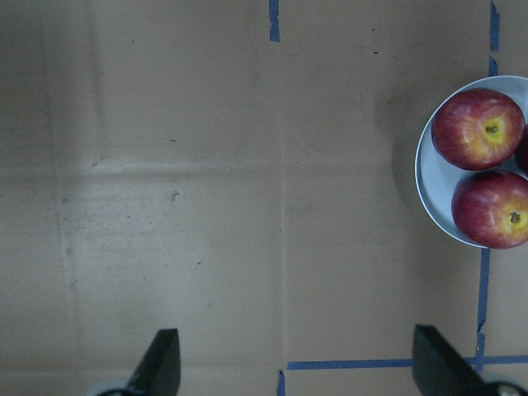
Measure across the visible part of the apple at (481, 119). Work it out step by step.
Real span ~ 7.6 cm
Opposite edges: (458, 166), (496, 90)
Apparent span = sqrt((496 - 458)**2 + (166 - 90)**2) = 85 px
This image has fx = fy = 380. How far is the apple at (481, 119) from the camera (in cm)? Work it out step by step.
Distance = focal length * real span / apparent span = 380 * 7.6 / 85 = 34.0 cm
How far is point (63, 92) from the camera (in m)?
0.41
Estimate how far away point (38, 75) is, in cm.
41.2
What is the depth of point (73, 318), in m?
0.45
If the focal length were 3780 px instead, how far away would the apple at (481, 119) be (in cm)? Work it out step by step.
Distance = focal length * real span / apparent span = 3780 * 7.6 / 85 = 338.0 cm
